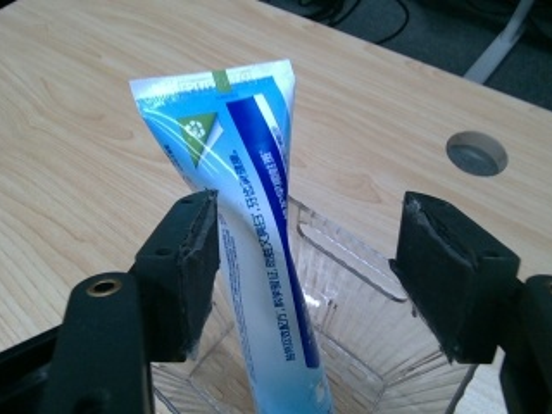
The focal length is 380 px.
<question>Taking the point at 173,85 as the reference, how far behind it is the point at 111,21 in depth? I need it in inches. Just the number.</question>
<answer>12.4</answer>
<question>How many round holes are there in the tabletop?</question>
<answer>One</answer>
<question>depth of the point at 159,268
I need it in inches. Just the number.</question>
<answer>2.8</answer>
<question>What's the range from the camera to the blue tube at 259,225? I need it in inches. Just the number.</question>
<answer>4.7</answer>
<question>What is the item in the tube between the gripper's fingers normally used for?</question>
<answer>Cleaning teeth</answer>
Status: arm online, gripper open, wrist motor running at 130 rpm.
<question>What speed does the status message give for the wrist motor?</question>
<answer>130 rpm</answer>
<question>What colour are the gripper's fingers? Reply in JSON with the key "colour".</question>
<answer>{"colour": "black"}</answer>
